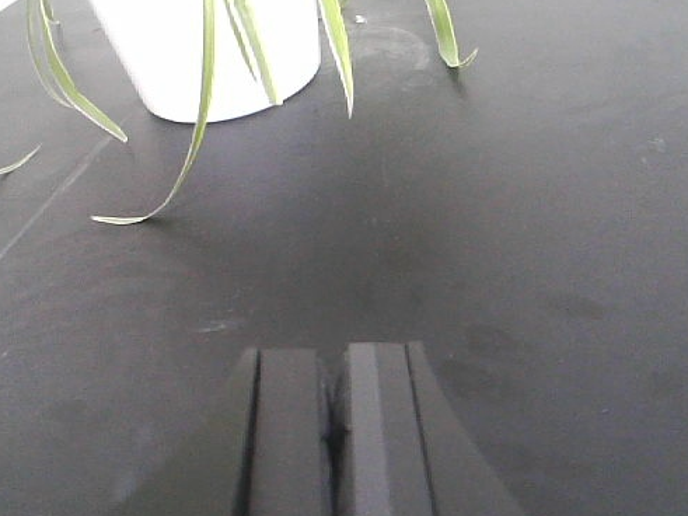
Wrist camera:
[INFO] nearer item, the spot at pixel x=592, y=310 vs the white pot @ x=163, y=23: The spot at pixel x=592, y=310.
[INFO] distance camera to the spot at pixel x=37, y=403: 31.3 cm.
[INFO] the spot at pixel x=77, y=333 depth value: 34.5 cm.
[INFO] nearer to lens (the spot at pixel x=615, y=377 / the spot at pixel x=649, y=494): The spot at pixel x=649, y=494.
[INFO] farther from lens, the spot at pixel x=544, y=407 or the spot at pixel x=391, y=258: The spot at pixel x=391, y=258.
[INFO] straight-line distance the spot at pixel x=544, y=407 to the white pot @ x=163, y=23: 31.4 cm.
